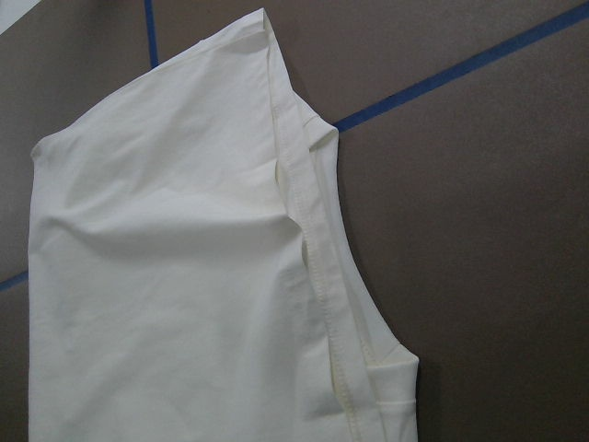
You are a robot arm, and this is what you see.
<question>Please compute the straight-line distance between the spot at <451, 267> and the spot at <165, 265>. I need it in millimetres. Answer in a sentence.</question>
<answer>In the real scene, the spot at <451, 267> and the spot at <165, 265> are separated by 220 millimetres, point to point.</answer>
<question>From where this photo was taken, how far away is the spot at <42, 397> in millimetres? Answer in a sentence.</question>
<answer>From the lens, the spot at <42, 397> is about 364 millimetres away.</answer>
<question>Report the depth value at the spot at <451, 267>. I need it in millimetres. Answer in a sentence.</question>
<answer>From the lens, the spot at <451, 267> is about 251 millimetres away.</answer>
